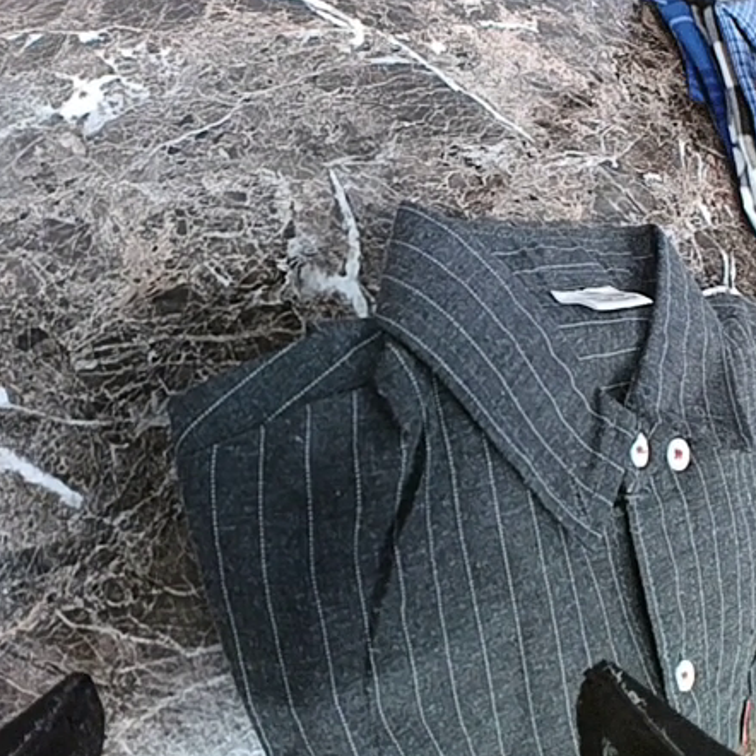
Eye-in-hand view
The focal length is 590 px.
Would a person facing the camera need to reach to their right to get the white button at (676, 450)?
No
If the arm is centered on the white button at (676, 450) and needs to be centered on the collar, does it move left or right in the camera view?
Left
